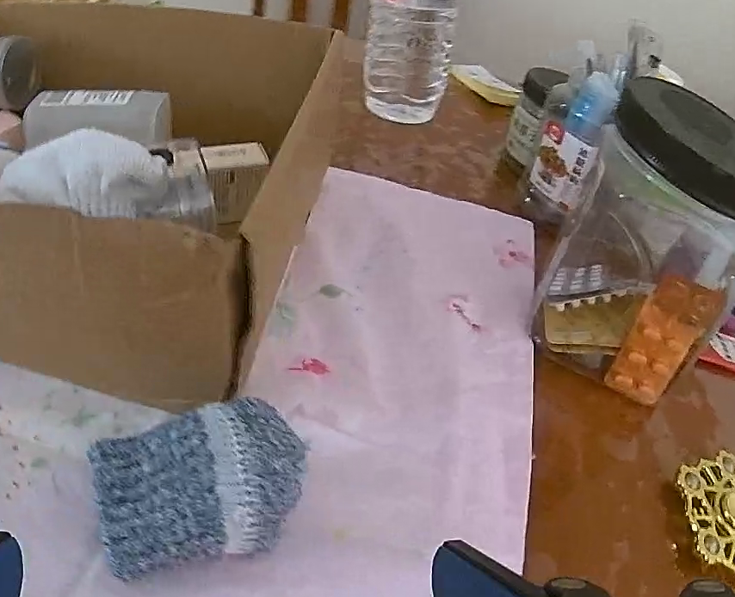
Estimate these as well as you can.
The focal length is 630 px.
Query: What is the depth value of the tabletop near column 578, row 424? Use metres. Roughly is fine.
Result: 0.32 m
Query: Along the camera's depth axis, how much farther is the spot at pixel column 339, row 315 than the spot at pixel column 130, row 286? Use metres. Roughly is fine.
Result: 0.12 m
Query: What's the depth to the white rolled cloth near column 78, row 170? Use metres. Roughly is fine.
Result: 0.23 m
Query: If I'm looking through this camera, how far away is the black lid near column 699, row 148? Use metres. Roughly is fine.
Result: 0.26 m
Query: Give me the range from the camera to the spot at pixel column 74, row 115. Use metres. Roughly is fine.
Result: 0.33 m
